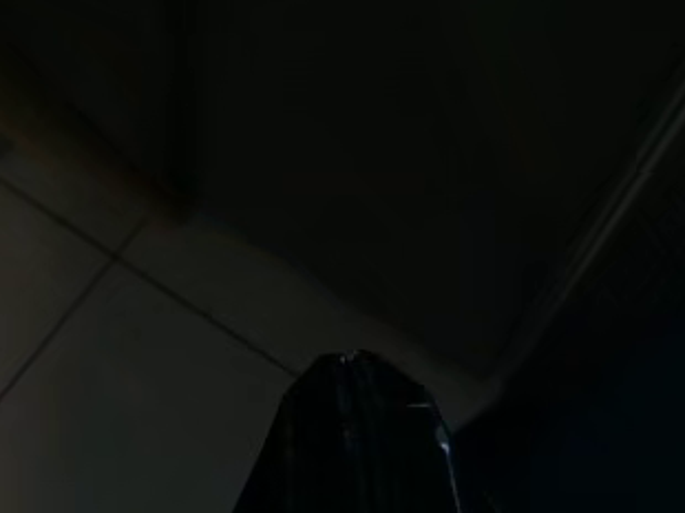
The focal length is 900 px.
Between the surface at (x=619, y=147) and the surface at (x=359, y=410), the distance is 33 cm.
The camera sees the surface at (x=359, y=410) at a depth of 9 cm.
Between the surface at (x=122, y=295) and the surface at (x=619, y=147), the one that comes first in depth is the surface at (x=619, y=147).
